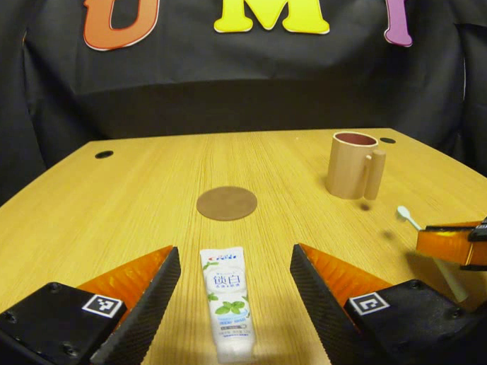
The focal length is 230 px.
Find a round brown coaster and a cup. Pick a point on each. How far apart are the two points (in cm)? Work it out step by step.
Round brown coaster: pixel (228, 202), depth: about 33.2 cm
Cup: pixel (357, 160), depth: about 28.5 cm
Offset in the image plane: about 19.5 cm
Depth offset = 33.2 - 28.5 = 4.7 cm
Distance = sqrt(offset in the image plane^2 + depth offset^2) = sqrt(19.5^2 + 4.7^2) = 20.1 cm
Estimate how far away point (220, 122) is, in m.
0.648
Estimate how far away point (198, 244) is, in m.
0.248
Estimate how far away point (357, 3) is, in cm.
48.7
